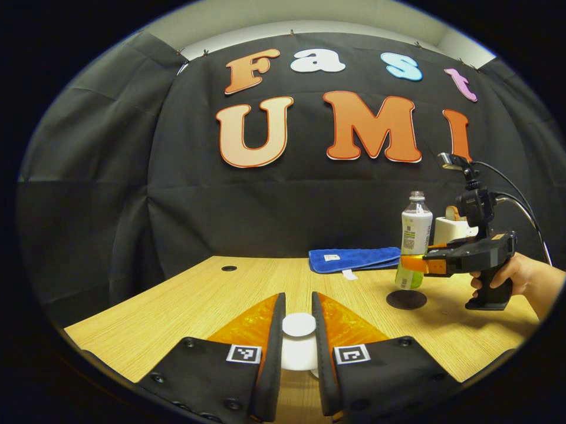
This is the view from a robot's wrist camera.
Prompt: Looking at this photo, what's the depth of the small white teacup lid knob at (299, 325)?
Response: around 3.7 inches

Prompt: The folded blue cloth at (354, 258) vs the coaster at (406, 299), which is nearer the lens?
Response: the coaster

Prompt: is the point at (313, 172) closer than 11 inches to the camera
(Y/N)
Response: N

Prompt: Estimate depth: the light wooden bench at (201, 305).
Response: around 14.0 inches

